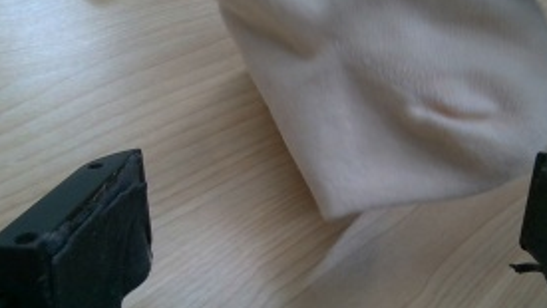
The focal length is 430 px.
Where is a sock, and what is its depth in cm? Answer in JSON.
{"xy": [390, 32], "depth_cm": 10.1}
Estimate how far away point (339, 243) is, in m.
0.141
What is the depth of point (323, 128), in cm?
11.2
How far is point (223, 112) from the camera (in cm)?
16.8
